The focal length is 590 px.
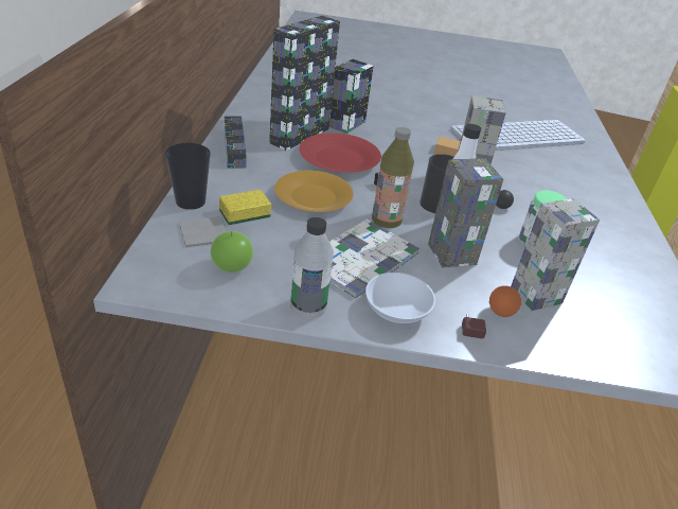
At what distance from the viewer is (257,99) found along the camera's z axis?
1.675 meters

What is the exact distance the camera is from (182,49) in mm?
1386

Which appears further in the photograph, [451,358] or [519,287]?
[519,287]

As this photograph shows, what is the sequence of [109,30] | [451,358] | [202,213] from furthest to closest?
[202,213] → [109,30] → [451,358]

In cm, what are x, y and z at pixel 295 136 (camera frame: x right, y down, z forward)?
(-10.7, -28.9, 145.2)

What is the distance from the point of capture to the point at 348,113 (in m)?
1.527

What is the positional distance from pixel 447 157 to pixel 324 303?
1.619 ft

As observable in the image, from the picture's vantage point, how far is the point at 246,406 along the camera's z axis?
6.337ft

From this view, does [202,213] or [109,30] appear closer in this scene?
[109,30]

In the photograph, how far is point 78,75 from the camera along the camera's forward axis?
0.942 metres

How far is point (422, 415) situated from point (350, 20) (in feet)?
5.045

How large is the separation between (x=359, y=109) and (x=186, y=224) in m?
0.628

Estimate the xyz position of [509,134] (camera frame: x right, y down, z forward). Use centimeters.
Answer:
(46.5, -32.9, 162.5)

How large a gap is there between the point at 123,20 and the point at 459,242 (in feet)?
2.394

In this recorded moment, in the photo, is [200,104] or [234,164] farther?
[200,104]

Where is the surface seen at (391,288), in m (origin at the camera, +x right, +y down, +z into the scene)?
(0.093, 0.061, 1.059)

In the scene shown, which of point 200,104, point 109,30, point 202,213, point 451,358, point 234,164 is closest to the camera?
point 451,358

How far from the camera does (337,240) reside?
1.156m

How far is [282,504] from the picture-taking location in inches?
66.11

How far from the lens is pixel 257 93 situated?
170.5 cm

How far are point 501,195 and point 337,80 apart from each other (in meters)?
0.511

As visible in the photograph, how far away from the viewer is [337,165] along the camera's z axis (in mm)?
1408

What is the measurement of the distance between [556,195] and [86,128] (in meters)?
0.887
